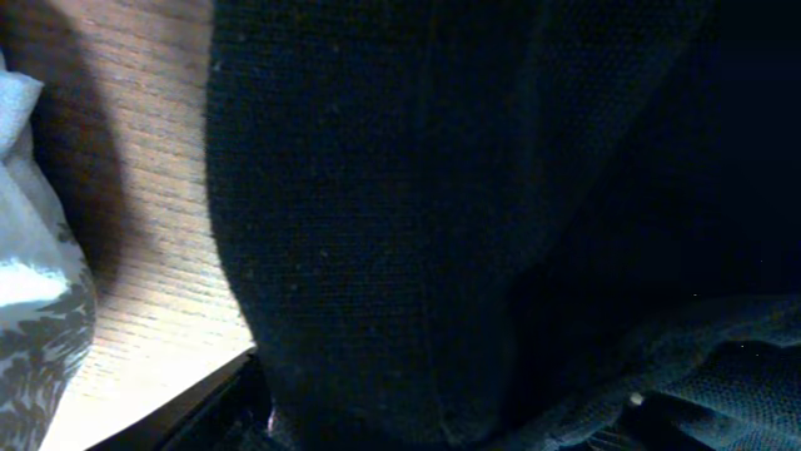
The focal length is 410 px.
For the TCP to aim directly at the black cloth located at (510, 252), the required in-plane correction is 20 mm right and 36 mm up.
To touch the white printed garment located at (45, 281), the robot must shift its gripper 58 mm left, 35 mm up and 15 mm back.
